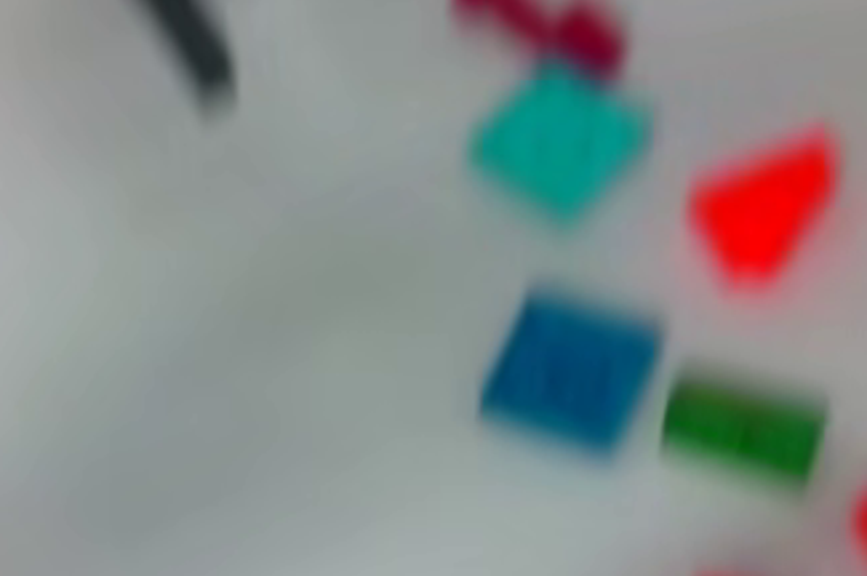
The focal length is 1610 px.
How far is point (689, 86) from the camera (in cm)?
38.0
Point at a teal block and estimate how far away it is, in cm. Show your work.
Position in the image: (558, 145)
Opposite edges: (513, 189), (611, 91)
Size in the image = sqrt((611 - 513)^2 + (189 - 91)^2) = 139 px
Actual size: about 3.2 cm
Distance = focal length * actual size / size in the image = 1610 * 3.2 / 139 = 37.1 cm
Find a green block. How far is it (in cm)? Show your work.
Position in the image: (753, 430)
Opposite edges: (667, 406), (817, 445)
Size in the image = sqrt((817 - 667)^2 + (445 - 406)^2) = 155 px
Actual size: about 3.1 cm
Distance = focal length * actual size / size in the image = 1610 * 3.1 / 155 = 32.2 cm
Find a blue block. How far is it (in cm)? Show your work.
Position in the image: (569, 377)
Opposite edges: (506, 348), (643, 393)
Size in the image = sqrt((643 - 506)^2 + (393 - 348)^2) = 144 px
Actual size: about 3.1 cm
Distance = focal length * actual size / size in the image = 1610 * 3.1 / 144 = 34.7 cm
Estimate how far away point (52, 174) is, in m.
0.412
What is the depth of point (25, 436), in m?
0.383
